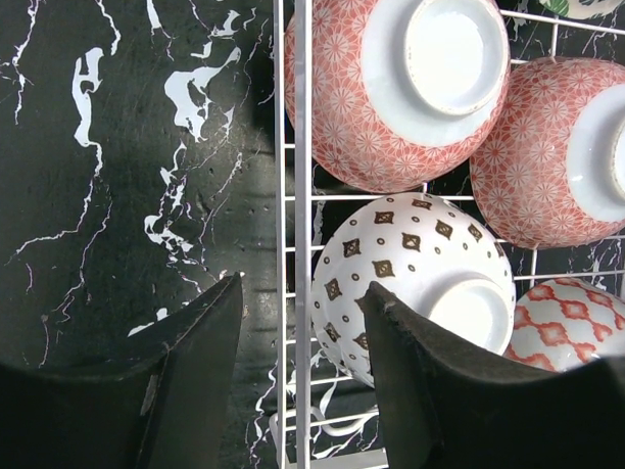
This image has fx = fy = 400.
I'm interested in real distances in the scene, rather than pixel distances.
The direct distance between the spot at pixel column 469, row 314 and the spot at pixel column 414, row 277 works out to 0.030 meters.
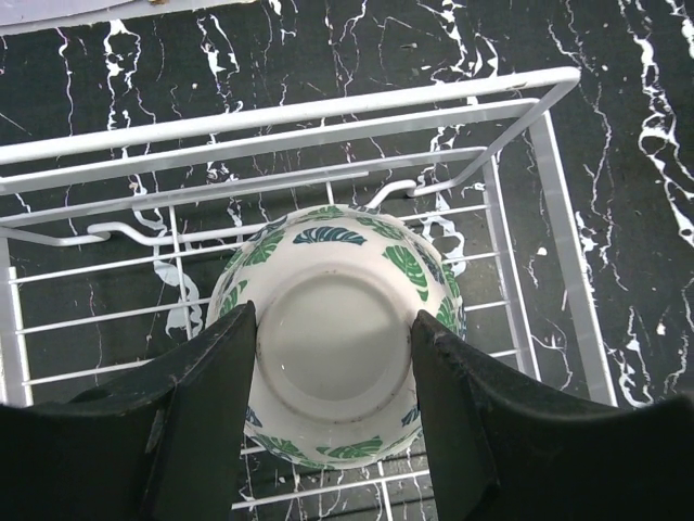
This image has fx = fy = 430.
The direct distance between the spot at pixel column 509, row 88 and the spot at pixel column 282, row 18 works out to 0.202 meters.
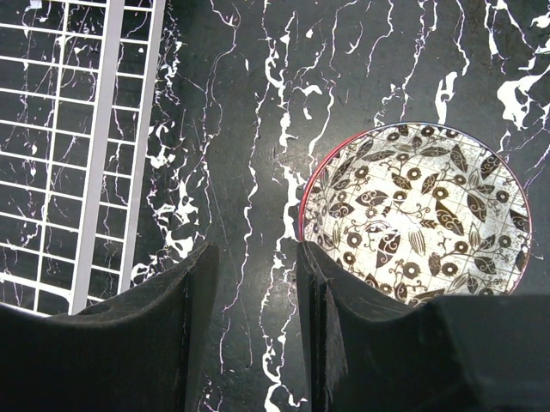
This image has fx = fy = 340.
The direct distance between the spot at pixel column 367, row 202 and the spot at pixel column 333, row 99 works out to 0.107 meters.
